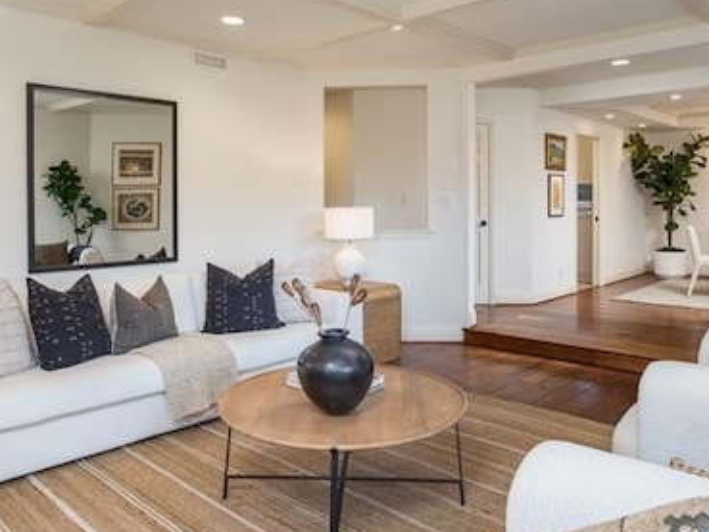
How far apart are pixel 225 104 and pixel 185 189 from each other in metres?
0.78

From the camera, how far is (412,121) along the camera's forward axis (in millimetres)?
5987

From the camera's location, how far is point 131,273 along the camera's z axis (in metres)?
4.11

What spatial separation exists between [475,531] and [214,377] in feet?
5.38

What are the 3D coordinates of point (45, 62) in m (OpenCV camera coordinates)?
(-1.95, -1.29, 3.60)

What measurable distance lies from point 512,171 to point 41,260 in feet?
15.7

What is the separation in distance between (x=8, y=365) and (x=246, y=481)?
4.25 ft

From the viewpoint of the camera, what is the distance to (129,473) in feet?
9.43

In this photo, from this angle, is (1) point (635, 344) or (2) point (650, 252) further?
(2) point (650, 252)

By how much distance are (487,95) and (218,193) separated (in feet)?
11.4

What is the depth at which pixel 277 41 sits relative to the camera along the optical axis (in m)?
4.30

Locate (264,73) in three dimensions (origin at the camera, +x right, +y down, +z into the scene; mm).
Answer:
(-759, -1621, 4817)

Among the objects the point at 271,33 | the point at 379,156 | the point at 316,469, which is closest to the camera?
the point at 316,469

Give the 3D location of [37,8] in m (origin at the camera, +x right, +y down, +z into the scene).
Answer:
(-1.94, -1.58, 3.47)

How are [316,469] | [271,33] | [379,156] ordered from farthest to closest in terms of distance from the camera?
1. [379,156]
2. [271,33]
3. [316,469]

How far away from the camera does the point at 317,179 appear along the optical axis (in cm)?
525

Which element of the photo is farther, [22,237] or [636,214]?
[636,214]

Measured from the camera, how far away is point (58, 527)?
2412mm

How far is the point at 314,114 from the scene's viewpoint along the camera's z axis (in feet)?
17.0

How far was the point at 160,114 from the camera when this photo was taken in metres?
4.14

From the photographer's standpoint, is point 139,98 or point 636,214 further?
point 636,214

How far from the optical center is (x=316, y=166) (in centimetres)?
524

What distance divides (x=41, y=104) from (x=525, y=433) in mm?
3474
